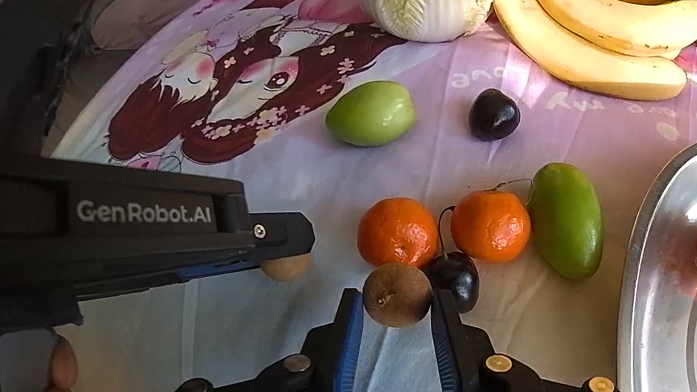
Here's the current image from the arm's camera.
In the actual world, the green mango located at (564, 206) is how far from the dark cherry located at (493, 112)? Use a full sentence. Measured point to point, the green mango located at (564, 206) and the dark cherry located at (493, 112) are 7.2 cm apart.
How wide must the gripper open to fit around the dark cherry located at (493, 112)? Use a full sentence. The width across the dark cherry located at (493, 112) works out to 2.8 cm.
